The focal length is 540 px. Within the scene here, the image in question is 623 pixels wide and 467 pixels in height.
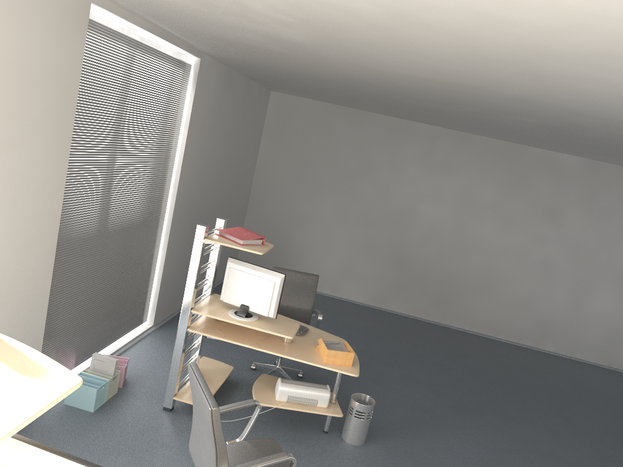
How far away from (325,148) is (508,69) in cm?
556

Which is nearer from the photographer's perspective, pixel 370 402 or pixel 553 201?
pixel 370 402

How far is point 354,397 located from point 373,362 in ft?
5.98

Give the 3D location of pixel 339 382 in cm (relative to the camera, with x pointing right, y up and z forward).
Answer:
(23, -124, 451)

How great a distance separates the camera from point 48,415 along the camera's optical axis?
3993 millimetres

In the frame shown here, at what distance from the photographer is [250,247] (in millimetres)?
4167

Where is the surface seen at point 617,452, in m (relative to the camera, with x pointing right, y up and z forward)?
(3.11, -2.22, 5.48)

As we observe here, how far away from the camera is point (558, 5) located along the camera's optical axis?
1.82 metres

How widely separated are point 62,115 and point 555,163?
688cm

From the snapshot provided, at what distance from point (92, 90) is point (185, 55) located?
1.77m

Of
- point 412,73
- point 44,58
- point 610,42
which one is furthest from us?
point 412,73

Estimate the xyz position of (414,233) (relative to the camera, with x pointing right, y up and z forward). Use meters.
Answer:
(1.60, 0.00, 8.43)

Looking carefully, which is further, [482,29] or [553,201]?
[553,201]

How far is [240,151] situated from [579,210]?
5069 millimetres

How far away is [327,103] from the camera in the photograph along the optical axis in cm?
836

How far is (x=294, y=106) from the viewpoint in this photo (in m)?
8.44

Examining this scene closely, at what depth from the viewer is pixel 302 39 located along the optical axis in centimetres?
347

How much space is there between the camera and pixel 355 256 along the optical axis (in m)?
8.62

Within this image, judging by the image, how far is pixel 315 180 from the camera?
855cm

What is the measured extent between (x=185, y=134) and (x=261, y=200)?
324cm

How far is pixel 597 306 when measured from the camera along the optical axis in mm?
8159

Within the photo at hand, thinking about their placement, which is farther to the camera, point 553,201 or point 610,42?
point 553,201

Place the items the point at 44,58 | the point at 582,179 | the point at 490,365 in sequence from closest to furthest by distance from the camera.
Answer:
the point at 44,58 → the point at 490,365 → the point at 582,179
